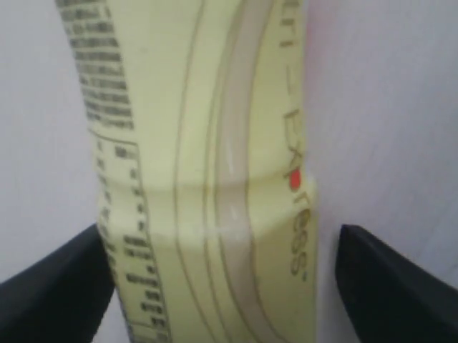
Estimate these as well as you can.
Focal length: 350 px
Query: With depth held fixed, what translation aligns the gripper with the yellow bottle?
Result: left 0.9 centimeters and up 6.0 centimeters
